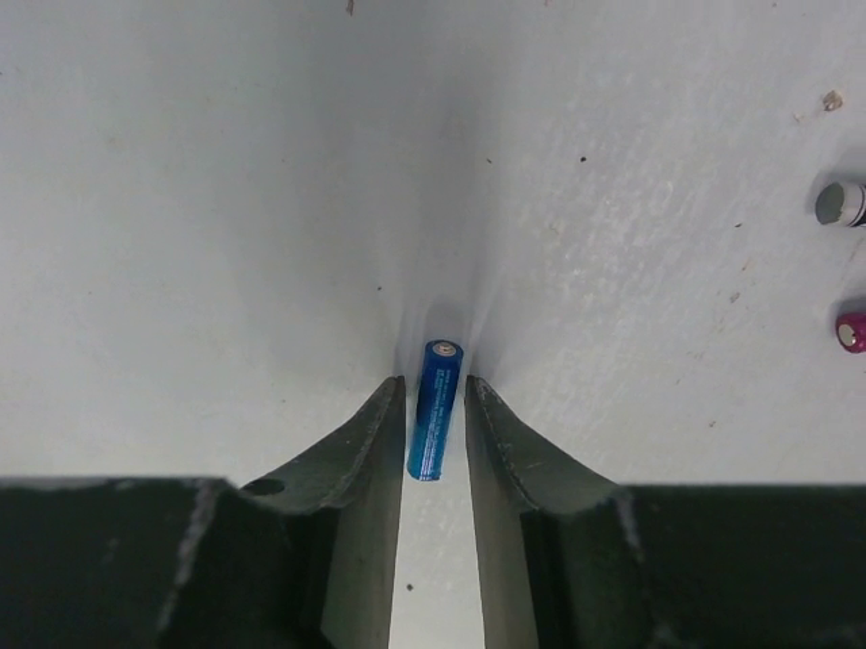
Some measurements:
Q: Along the approach vector, what's the offset from the TCP to the silvery-grey battery near (x=840, y=206)?
A: About 1.3 cm.
Q: State the distance between the gripper fingertips and the bright blue battery near (x=443, y=357).
A: I'd put it at 1.2 cm.
Q: How big is the sideways gap from the hand to the silvery-grey battery near (x=840, y=206), and which way?
A: Probably 9.0 cm right.
